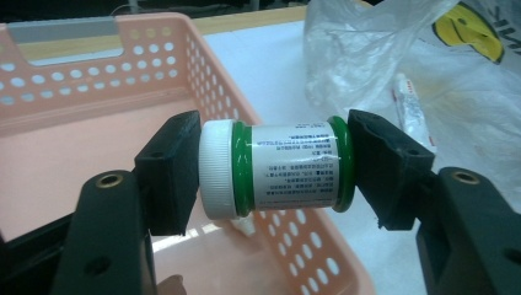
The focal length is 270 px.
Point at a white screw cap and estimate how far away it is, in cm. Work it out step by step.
Pixel: (215, 178)
Edges: (215, 121), (219, 218)
Span in pixels = √((219 - 215)² + (218 - 121)²) = 97 px
Real span ≈ 3.4 cm
Distance from the camera = focal length · real span / span in pixels = 270 · 3.4 / 97 = 9.5 cm
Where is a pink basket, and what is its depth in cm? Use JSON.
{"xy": [85, 110], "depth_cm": 27.1}
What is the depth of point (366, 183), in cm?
8.8
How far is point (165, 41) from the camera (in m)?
0.269
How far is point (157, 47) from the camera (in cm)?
27.0
